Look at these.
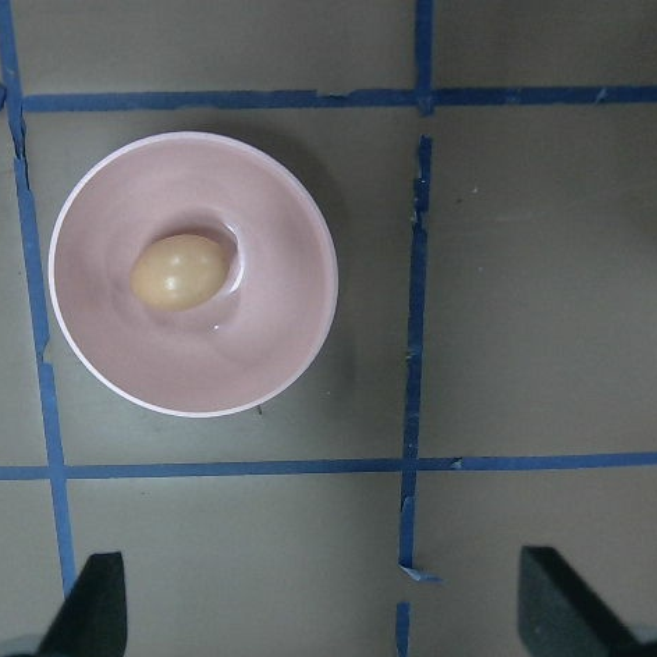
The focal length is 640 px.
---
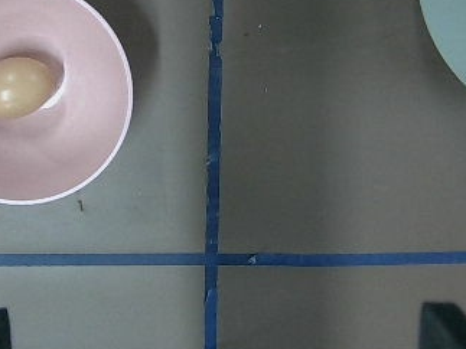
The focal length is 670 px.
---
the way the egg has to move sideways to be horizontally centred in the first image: right.
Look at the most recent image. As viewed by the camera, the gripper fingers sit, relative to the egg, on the right.
